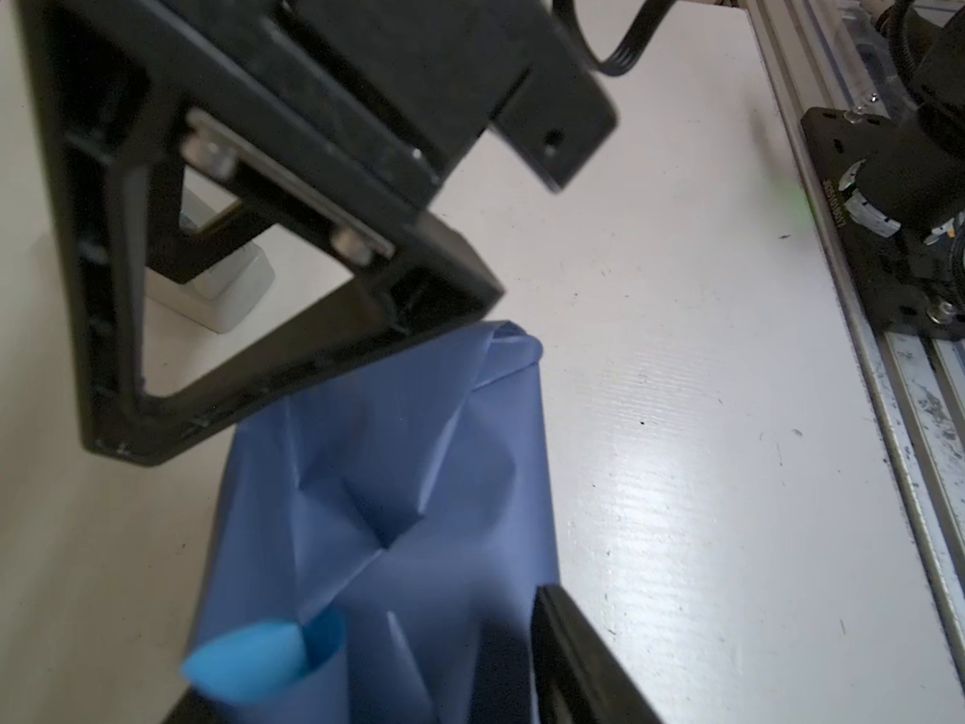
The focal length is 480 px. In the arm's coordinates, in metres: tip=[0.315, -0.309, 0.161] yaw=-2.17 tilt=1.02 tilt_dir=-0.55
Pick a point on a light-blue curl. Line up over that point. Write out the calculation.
Light-blue curl: pixel (253, 654)
Going straight down, the gripper lands at: (414, 617)
Gap right in the picture ~ -0.023 m
Gap up in the picture ~ -0.006 m
Picture right, in the arm's axes = (cos(yaw), sin(yaw)) = (cos(-2.17), sin(-2.17)) = (-0.564, -0.826)
Picture up, in the arm's axes = (-sin(yaw), cos(yaw)) = (0.826, -0.564)
Move = gap right * picture right + gap up * picture up = -0.023 * (-0.564, -0.826) + (-0.006) * (0.826, -0.564) = (0.008, 0.022) m
Target = tip + move = (0.315, -0.309) + (0.008, 0.022) = (0.323, -0.287) m
Distance to move = sqrt(0.008**2 + 0.022**2) = 0.023 m
Already lined up (within 0.02 m)? 0.023 >= 0.02, so no
